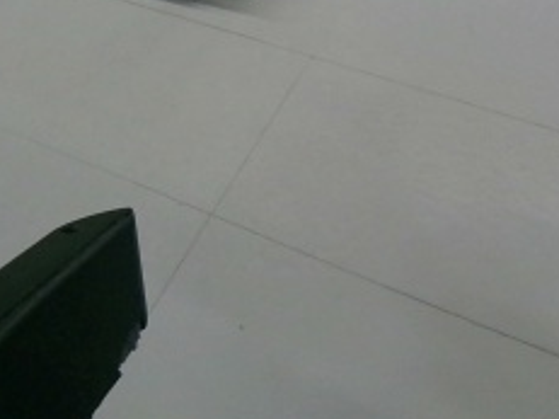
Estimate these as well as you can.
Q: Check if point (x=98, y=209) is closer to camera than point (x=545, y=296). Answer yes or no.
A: no
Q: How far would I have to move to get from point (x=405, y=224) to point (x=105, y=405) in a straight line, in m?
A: About 0.127 m apart.
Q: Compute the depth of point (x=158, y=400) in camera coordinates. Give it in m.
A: Close to 0.191 m.
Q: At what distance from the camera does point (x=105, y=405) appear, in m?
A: It's about 0.194 m away.
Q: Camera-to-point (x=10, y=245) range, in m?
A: 0.232 m, roughly.
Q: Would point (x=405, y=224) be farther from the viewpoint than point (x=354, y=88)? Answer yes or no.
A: no
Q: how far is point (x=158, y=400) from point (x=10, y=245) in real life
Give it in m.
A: About 0.094 m, straight-line.
